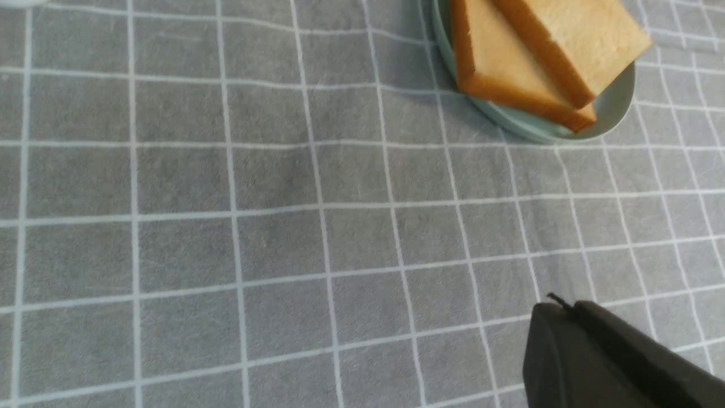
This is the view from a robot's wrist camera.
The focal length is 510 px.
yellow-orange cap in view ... nope
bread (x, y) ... [544, 50]
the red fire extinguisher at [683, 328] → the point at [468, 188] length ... no red fire extinguisher in this image
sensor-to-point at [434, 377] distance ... 29.8 centimetres
